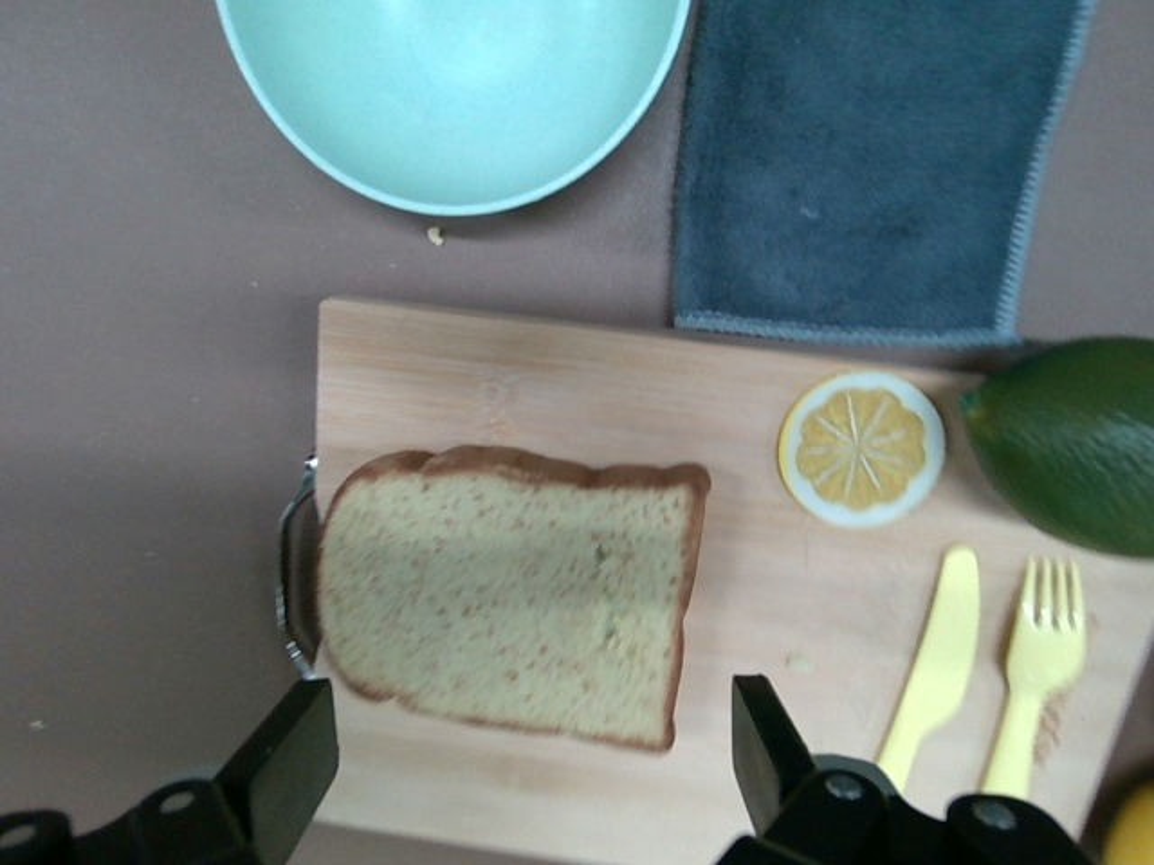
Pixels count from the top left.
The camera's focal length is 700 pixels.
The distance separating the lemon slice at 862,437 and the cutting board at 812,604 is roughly 71 millimeters.
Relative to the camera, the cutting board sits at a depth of 274 millimeters.
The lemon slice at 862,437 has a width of 58 millimeters.
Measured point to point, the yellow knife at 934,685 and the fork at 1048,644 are 44 millimeters apart.
